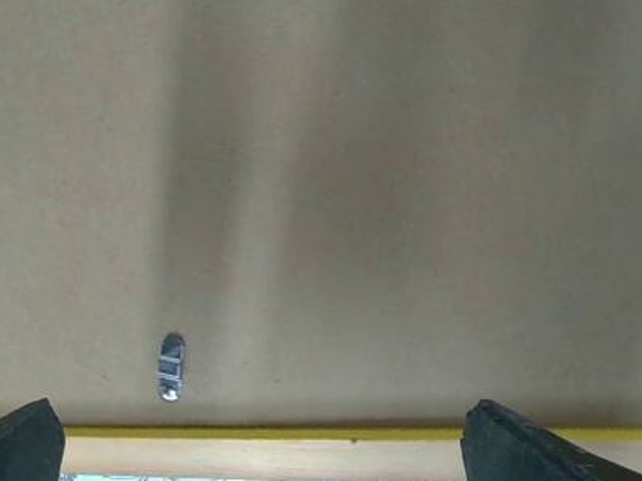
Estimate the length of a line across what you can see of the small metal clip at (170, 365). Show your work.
True span: about 2.4 cm
Opposite edges: (168, 401), (172, 333)
Span in the image = sqrt((172 - 168)^2 + (401 - 333)^2) = 68 px
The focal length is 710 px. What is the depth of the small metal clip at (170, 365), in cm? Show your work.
Depth = focal length * true span / span in the image = 710 * 2.4 / 68 = 25.1 cm
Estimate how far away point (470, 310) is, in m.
0.209
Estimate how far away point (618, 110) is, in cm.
19.1
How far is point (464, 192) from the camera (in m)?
0.200
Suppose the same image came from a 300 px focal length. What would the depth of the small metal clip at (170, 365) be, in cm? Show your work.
Depth = focal length * true span / span in the image = 300 * 2.4 / 68 = 10.6 cm
